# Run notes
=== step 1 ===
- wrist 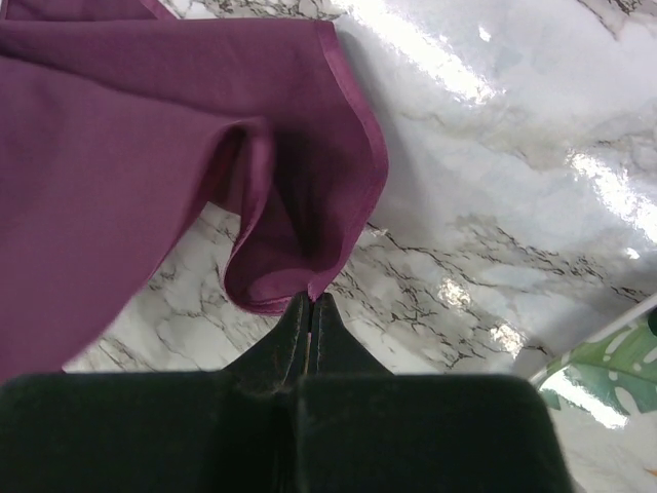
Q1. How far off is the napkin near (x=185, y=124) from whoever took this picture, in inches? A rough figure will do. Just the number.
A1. 10

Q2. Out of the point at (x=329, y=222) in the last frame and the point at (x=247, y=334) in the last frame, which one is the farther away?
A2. point at (x=247, y=334) in the last frame

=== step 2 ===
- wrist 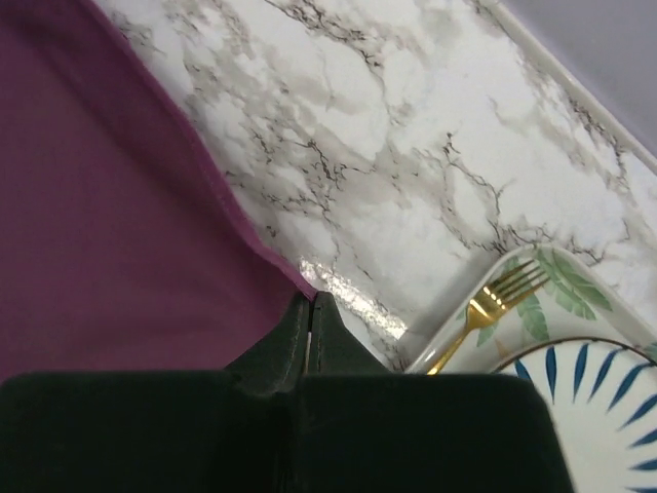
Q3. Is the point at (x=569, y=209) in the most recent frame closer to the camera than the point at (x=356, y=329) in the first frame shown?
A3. No.

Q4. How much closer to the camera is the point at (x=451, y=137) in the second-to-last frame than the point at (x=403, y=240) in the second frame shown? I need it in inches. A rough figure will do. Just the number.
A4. 3

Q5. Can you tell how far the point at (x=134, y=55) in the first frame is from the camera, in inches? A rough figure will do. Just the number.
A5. 10

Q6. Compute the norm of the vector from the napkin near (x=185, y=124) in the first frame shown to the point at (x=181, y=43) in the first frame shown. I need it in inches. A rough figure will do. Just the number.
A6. 2

